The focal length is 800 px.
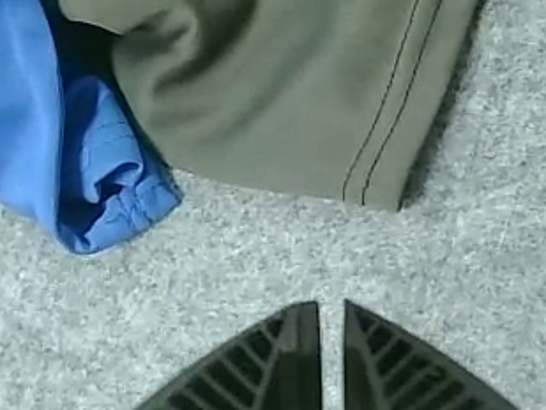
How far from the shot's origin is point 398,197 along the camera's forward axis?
0.25m

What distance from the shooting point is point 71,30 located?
0.29m

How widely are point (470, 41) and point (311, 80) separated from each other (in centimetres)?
5.5

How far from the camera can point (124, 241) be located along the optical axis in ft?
0.98

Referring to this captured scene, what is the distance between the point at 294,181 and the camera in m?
0.27

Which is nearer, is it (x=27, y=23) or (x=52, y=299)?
(x=27, y=23)

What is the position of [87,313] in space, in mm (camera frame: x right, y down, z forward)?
(-68, 40, 306)

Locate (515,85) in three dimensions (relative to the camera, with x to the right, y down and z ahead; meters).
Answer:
(0.078, -0.039, 0.251)

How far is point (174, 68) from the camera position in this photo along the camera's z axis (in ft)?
0.94

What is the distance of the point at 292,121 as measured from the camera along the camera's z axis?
270 mm

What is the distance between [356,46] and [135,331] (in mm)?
129

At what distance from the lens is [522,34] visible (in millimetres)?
252

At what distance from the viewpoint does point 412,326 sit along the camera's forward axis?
25.5cm

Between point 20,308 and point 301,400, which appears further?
point 20,308

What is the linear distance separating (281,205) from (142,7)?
0.271 ft

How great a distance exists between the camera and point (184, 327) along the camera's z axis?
0.947ft

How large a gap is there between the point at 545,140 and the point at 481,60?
3.4 cm

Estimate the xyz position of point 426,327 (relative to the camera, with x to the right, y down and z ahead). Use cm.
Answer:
(4.9, 3.9, 25.2)

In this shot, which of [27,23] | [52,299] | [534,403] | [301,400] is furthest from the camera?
[52,299]

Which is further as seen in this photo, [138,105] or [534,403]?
[138,105]

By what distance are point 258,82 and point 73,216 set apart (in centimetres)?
8.3

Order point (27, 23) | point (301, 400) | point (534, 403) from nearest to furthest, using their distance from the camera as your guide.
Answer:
point (301, 400) → point (534, 403) → point (27, 23)
